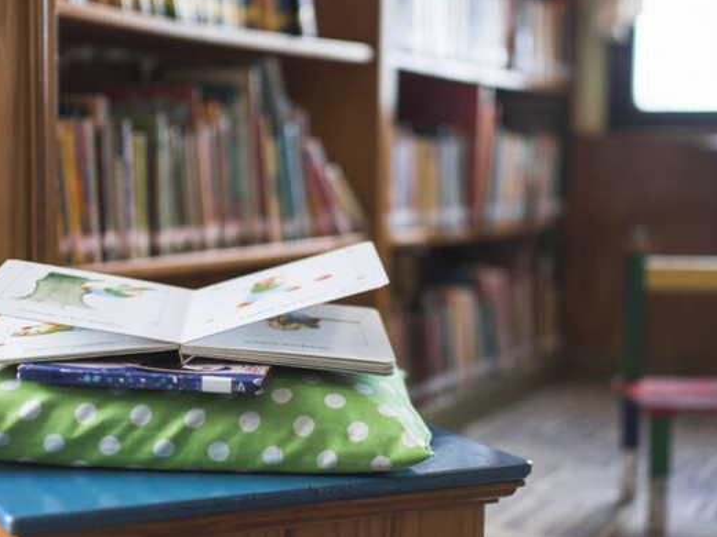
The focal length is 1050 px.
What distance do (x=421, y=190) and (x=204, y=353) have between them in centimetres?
211

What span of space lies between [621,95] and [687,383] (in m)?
1.80

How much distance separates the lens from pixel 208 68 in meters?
2.18

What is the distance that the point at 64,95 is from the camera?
1946mm

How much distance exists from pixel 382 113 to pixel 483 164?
2.90ft

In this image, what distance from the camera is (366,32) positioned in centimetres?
245

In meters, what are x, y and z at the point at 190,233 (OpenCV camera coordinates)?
(-0.31, -0.06, 1.94)

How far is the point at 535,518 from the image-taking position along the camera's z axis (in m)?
2.36

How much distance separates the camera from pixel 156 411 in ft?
2.96

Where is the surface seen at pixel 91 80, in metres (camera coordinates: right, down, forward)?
(-0.55, -0.39, 2.18)

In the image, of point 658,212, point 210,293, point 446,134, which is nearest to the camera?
point 210,293

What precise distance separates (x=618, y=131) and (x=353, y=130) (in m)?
1.88

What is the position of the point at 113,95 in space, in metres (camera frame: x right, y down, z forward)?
(-0.47, -0.33, 2.03)

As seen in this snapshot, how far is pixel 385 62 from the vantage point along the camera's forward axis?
2455 millimetres

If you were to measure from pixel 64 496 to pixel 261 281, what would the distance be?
1.08 feet

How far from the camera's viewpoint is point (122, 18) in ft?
5.62

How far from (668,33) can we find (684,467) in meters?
1.78

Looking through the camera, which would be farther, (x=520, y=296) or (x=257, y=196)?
(x=520, y=296)

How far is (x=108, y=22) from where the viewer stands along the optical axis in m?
1.70

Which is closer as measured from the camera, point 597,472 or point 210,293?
point 210,293

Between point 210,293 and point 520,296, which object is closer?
point 210,293

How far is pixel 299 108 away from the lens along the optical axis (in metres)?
2.53

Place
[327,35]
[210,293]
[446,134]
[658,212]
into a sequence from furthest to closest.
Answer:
1. [658,212]
2. [446,134]
3. [327,35]
4. [210,293]
